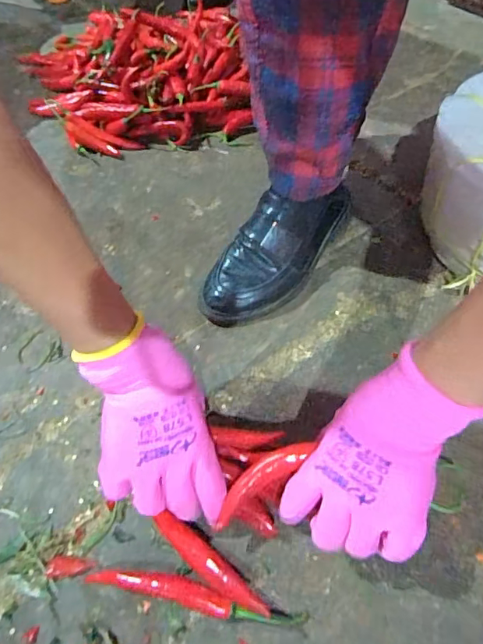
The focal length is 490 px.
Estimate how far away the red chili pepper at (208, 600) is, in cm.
38.0
